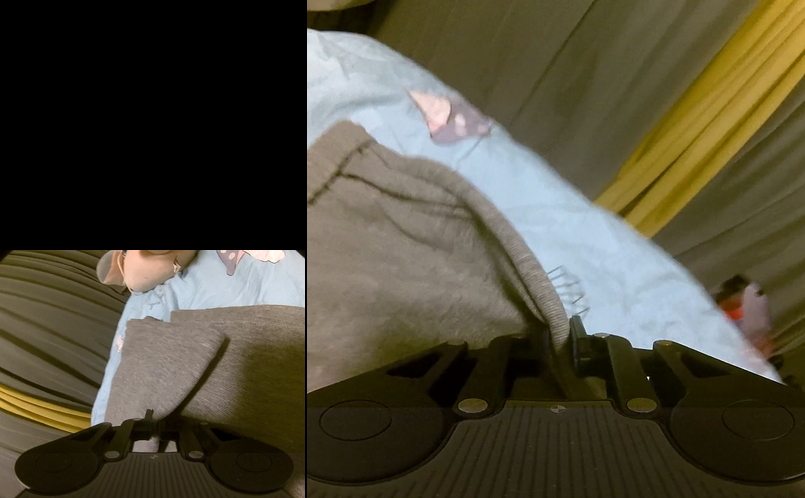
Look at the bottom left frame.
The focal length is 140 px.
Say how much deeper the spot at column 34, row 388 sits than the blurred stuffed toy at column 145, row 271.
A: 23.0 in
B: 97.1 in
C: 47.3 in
A
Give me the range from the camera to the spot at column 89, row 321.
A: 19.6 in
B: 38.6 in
B
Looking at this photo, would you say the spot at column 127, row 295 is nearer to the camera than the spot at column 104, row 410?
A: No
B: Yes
A
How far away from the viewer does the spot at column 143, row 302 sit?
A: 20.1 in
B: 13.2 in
B
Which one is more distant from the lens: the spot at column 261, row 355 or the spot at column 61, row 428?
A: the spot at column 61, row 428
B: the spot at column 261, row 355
A
